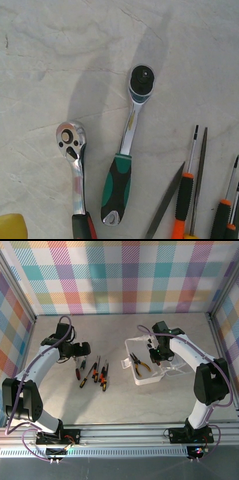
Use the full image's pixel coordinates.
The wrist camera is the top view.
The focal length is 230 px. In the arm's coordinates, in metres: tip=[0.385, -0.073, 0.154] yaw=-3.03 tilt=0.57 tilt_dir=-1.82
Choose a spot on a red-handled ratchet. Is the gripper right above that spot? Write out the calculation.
Red-handled ratchet: at (78, 197)
Where the gripper would land: (111, 188)
Gap right in the picture ≈ -0.028 m
Gap up in the picture ≈ -0.008 m
Picture right, in the arm's axes = (cos(yaw), sin(yaw)) = (cos(-3.03), sin(-3.03)) = (-0.994, -0.111)
Picture up, in the arm's axes = (-sin(yaw), cos(yaw)) = (0.111, -0.994)
Move = gap right × picture right + gap up × picture up = -0.028 × (-0.994, -0.111) + (-0.008) × (0.111, -0.994) = (0.027, 0.011) m
Goal = tip + move = (0.385, -0.073) + (0.027, 0.011) = (0.412, -0.062) m
Distance to move = √(0.027² + 0.011²) = 0.029 m
Lined up (within 0.02 m)? 0.029 ≥ 0.02, so no
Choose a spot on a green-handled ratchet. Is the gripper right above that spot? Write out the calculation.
Green-handled ratchet: at (125, 157)
Where the gripper would land: (111, 188)
Gap right in the picture ≈ 0.013 m
Gap up in the picture ≈ 0.029 m
Picture right, in the arm's axes = (cos(yaw), sin(yaw)) = (cos(-3.03), sin(-3.03)) = (-0.994, -0.111)
Picture up, in the arm's axes = (-sin(yaw), cos(yaw)) = (0.111, -0.994)
Move = gap right × picture right + gap up × picture up = 0.013 × (-0.994, -0.111) + 0.029 × (0.111, -0.994) = (-0.010, -0.030) m
Goal = tip + move = (0.385, -0.073) + (-0.010, -0.030) = (0.375, -0.103) m
Distance to move = √((-0.010)² + (-0.030)²) = 0.032 m
Lined up (within 0.02 m)? 0.032 ≥ 0.02, so no
